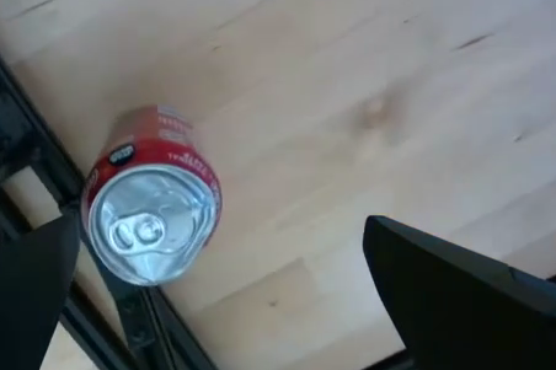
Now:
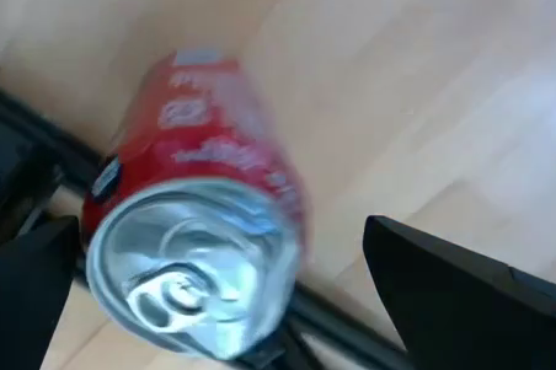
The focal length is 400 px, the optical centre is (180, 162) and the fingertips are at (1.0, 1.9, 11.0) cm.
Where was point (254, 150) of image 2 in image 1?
[206, 168]
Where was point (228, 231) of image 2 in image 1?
[185, 200]
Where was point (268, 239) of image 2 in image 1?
[205, 211]
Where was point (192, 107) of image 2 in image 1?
[177, 136]
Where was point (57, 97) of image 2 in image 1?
[52, 99]
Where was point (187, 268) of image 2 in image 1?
[155, 215]
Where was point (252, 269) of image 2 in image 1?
[192, 224]
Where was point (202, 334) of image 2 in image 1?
[144, 260]
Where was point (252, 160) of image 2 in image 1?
[206, 172]
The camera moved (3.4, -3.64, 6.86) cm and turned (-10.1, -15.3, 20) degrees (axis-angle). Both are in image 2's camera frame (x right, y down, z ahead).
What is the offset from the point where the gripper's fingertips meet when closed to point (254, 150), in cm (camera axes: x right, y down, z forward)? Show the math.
Same point in image 1: (206, 168)
Lens distortion: small
Corrected for the turn = (206, 168) rotated by (10.1, 15.3, -20) degrees = (305, 67)
Disparity in y = 67 − 150 = -83 px
Pixels from centre = 67 − 162 = -95 px
Depth = (focal length × move down − pixels from centre × move ahead) ÷ disparity = (400 × (-3.64) − (-95) × 6.86) ÷ (-83) = (-1456 − (-651.7)) ÷ (-83) = -804.3 ÷ (-83) = 9.7 cm
Right of the camera = (x − centre x) × depth ÷ focal length = (254 − 180) × 9.7 ÷ 400 = 1.8 cm
Down from the camera = (y − centre y) × depth ÷ focal length = (150 − 162) × 9.7 ÷ 400 = -0.3 cm
From the fingertips = (right, down, depth) − fingertips = (1.8, -0.3, 9.7) − (1.0, 1.9, 11.0) = (0.8, -2.2, -1.3) cm
Between the fingers? no
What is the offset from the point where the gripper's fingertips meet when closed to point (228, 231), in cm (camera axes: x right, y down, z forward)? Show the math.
Same point in image 1: (185, 200)
Lens distortion: small
Corrected for the turn = (185, 200) rotated by (10.1, 15.3, -20) degrees = (294, 107)
Disparity in y = 107 − 231 = -124 px
Pixels from centre = 107 − 162 = -55 px
Depth = (focal length × move down − pixels from centre × move ahead) ÷ disparity = (400 × (-3.64) − (-55) × 6.86) ÷ (-124) = (-1456 − (-377.3)) ÷ (-124) = -1078.7 ÷ (-124) = 8.7 cm
Right of the camera = (x − centre x) × depth ÷ focal length = (228 − 180) × 8.7 ÷ 400 = 1.0 cm
Down from the camera = (y − centre y) × depth ÷ focal length = (231 − 162) × 8.7 ÷ 400 = 1.5 cm
From the fingertips = (right, down, depth) − fingertips = (1.0, 1.5, 8.7) − (1.0, 1.9, 11.0) = (0.0, -0.4, -2.3) cm
Between the fingers? maybe
